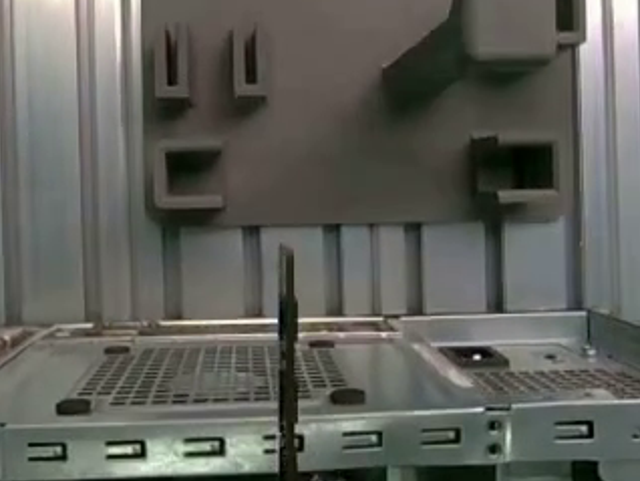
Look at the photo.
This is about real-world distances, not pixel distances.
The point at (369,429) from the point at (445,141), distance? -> 19.8 centimetres
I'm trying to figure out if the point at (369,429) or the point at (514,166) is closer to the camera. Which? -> The point at (369,429)
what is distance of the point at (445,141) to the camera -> 39.2 centimetres
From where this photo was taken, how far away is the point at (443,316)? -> 39.3 centimetres
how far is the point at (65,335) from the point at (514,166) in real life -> 22.0 centimetres
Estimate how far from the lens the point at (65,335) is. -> 35.1 centimetres
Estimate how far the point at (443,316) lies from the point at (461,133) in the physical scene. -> 8.9 centimetres
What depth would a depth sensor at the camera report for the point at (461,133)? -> 39.3 centimetres
